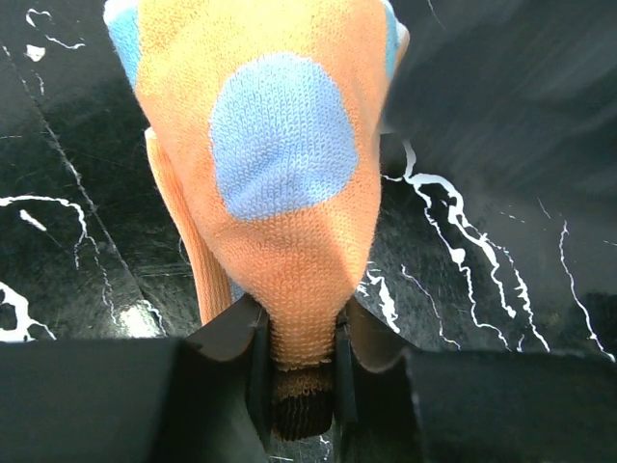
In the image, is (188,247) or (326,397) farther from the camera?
(188,247)

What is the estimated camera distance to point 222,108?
9.8 cm

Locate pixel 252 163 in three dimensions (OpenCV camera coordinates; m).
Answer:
(-0.015, -0.018, 0.095)

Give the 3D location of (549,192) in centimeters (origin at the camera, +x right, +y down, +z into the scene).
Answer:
(11.5, -2.0, 17.9)

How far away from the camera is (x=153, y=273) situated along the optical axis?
150 millimetres

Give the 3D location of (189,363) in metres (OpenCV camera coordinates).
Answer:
(-0.013, 0.014, 0.040)

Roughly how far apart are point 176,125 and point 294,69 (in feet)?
0.120

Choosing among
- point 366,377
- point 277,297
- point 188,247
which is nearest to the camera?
point 366,377

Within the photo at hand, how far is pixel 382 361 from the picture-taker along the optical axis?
66 millimetres

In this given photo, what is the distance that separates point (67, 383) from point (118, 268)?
5.07 inches

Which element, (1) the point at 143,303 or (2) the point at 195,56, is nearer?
(2) the point at 195,56

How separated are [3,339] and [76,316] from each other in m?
0.027

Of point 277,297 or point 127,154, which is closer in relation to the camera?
point 277,297

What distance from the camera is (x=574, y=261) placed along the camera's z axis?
180mm

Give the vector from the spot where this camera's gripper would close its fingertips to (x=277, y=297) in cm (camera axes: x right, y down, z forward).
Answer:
(-0.6, -0.3, -5.3)

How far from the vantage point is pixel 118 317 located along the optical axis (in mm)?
147

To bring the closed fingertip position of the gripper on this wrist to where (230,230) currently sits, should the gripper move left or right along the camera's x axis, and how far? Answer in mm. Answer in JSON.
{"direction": "left", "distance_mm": 19}

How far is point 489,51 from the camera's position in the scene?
0.175 meters

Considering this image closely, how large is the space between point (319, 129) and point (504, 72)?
0.424ft

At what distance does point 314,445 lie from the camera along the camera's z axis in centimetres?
15.9

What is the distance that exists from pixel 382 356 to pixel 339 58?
78 millimetres

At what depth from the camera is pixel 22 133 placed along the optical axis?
0.143m

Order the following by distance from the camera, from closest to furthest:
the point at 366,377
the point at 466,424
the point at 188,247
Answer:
the point at 466,424 → the point at 366,377 → the point at 188,247

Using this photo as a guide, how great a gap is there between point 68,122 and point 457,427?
166mm

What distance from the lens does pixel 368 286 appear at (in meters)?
0.164

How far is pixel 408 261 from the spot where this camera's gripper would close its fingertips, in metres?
0.049

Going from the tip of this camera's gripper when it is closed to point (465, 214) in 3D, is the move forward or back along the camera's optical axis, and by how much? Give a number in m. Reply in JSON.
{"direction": "forward", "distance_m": 0.022}
